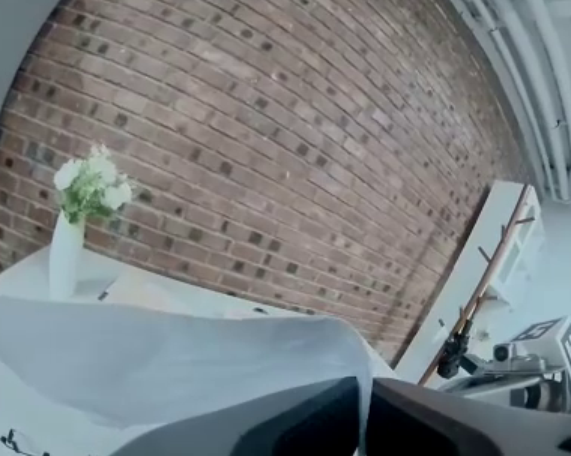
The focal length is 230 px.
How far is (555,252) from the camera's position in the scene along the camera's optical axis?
1123 millimetres

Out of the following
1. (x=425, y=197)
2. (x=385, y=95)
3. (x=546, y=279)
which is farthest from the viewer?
(x=546, y=279)

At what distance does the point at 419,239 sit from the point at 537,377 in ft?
3.54

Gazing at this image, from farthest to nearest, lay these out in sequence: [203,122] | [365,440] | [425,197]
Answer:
[425,197] > [203,122] > [365,440]

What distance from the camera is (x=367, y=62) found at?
2.568 feet

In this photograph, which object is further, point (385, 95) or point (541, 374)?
point (385, 95)

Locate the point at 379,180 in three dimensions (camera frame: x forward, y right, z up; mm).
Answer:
(908, 385, 212)

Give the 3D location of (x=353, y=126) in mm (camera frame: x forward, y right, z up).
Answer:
(831, 242, 399)

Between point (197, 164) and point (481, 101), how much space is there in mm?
1506

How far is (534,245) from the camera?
98.3cm

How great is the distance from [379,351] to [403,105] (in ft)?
4.42

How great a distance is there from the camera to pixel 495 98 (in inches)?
38.82

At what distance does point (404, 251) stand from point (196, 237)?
0.94 m

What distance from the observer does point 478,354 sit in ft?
3.76

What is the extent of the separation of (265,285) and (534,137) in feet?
7.23

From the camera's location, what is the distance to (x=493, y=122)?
102.0 centimetres

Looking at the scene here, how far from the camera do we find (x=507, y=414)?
0.111 ft

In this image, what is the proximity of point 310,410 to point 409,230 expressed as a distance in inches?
44.17

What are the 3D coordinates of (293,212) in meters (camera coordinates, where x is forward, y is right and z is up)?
(0.847, 0.029, 0.058)

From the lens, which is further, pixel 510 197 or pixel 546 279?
pixel 546 279

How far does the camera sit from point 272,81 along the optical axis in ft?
2.40

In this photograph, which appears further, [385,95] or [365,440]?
[385,95]

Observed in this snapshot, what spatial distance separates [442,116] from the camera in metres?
0.92
